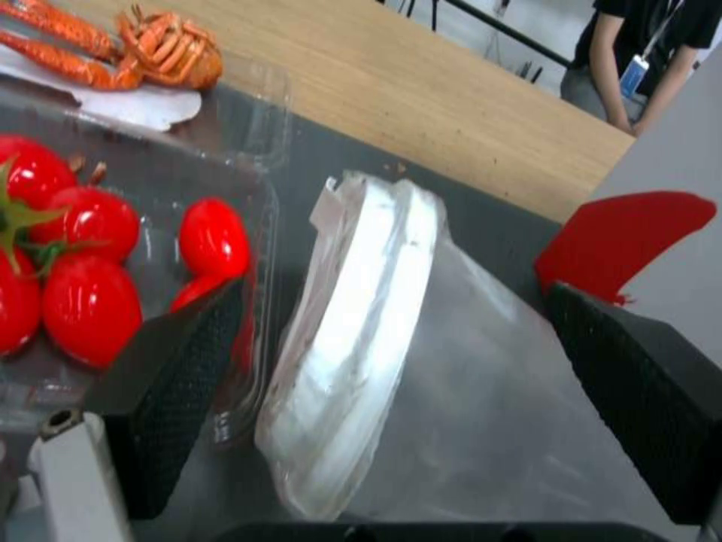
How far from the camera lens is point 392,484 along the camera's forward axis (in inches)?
5.76

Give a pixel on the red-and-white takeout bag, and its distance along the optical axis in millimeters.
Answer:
(624, 233), 197 millimeters

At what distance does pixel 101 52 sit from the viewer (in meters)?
0.192

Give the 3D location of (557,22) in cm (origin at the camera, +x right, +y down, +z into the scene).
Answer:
(129.8, -122.9, 237.8)

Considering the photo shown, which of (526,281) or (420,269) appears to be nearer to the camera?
(420,269)

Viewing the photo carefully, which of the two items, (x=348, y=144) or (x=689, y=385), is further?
(x=348, y=144)

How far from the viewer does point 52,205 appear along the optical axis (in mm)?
127

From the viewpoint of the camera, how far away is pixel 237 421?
0.138 meters

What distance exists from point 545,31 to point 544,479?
282.7 cm

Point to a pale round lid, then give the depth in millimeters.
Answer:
[361, 331], 82 millimeters

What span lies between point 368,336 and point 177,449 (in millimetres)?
47

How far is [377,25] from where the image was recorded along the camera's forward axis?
1.260ft

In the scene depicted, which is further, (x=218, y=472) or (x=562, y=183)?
(x=562, y=183)

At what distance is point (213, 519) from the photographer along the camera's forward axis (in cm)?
12.1

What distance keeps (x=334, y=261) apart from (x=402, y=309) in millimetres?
21

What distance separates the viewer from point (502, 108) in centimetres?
39.0

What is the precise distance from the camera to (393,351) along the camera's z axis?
81 mm

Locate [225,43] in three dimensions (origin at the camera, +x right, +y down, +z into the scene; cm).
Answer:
(-10.0, -12.6, 26.6)

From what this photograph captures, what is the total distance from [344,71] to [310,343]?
263mm
